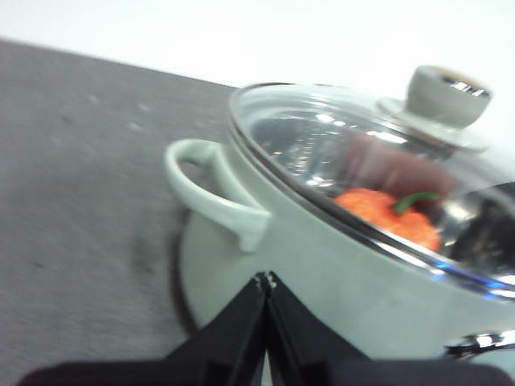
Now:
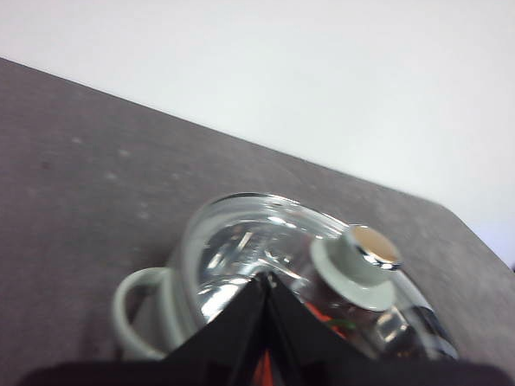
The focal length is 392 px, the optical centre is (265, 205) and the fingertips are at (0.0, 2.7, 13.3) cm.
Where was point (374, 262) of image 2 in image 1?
[463, 88]
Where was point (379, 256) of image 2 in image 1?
[468, 85]
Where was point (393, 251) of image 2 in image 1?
[481, 83]
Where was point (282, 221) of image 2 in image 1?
[329, 118]
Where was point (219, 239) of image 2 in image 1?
[264, 135]
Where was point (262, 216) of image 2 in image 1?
[306, 114]
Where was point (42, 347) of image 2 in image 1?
[91, 269]
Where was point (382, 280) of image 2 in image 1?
[472, 116]
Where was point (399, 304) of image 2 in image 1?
[486, 176]
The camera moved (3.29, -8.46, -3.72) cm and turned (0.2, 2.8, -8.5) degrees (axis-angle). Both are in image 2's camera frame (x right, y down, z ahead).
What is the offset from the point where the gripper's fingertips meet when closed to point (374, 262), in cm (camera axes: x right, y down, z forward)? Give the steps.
In image 1: (463, 88)
Lens distortion: small
Without the rotation = (463, 88) rotated by (-0.2, -2.8, 8.5) degrees = (454, 121)
Shift in y = 121 - 262 = -141 px
Pixels from centre = 121 - 205 = -84 px
Depth = (focal length × move down - pixels from centre × move ahead) / shift = (392 × (-8.46) - (-84) × (-3.72)) / (-141) = (-3316.32 - 312.48) / (-141) = -3628.8 / (-141) = 25.7 cm
Right of the camera = (x - centre x) × depth / focal length = (374 - 265) × 25.7 / 392 = 7.1 cm
Down from the camera = (y - centre y) × depth / focal length = (262 - 205) × 25.7 / 392 = 3.7 cm
Offset = (right, down, depth) - fingertips = (7.1, 3.7, 25.7) - (0.0, 2.7, 13.3) = (7.1, 1.0, 12.4) cm
Between the fingers? no
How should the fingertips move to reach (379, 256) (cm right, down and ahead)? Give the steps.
In image 1: (468, 85)
Lens distortion: small
Without the rotation = (468, 85) rotated by (-0.2, -2.8, 8.5) degrees = (459, 119)
Shift in y = 119 - 256 = -137 px
Pixels from centre = 119 - 205 = -86 px
Depth = (focal length × move down - pixels from centre × move ahead) / shift = (392 × (-8.46) - (-86) × (-3.72)) / (-137) = (-3316.32 - 319.92) / (-137) = -3636.24 / (-137) = 26.5 cm
Right of the camera = (x - centre x) × depth / focal length = (379 - 265) × 26.5 / 392 = 7.7 cm
Down from the camera = (y - centre y) × depth / focal length = (256 - 205) × 26.5 / 392 = 3.4 cm
Offset = (right, down, depth) - fingertips = (7.7, 3.4, 26.5) - (0.0, 2.7, 13.3) = (7.7, 0.7, 13.2) cm
Between the fingers? no
